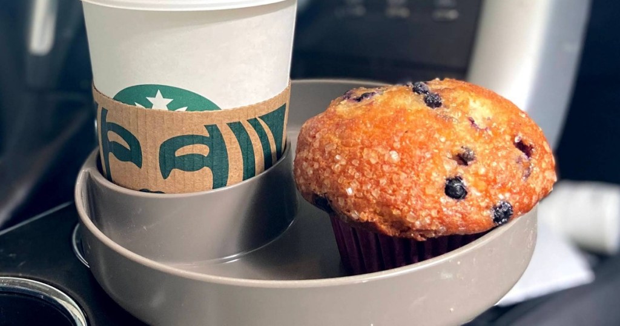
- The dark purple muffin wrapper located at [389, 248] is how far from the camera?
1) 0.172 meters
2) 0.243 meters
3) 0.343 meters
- 3) 0.343 meters
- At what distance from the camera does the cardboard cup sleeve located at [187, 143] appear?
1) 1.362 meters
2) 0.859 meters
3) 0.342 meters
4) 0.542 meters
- 3) 0.342 meters
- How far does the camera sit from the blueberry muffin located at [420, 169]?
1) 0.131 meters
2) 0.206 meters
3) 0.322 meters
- 3) 0.322 meters
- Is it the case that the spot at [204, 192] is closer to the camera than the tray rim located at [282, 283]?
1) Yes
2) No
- 2) No
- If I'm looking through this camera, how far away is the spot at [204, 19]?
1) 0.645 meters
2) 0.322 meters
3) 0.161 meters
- 2) 0.322 meters
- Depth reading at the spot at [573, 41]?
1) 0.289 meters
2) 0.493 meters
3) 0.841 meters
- 2) 0.493 meters
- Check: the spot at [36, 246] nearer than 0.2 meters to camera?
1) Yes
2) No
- 2) No
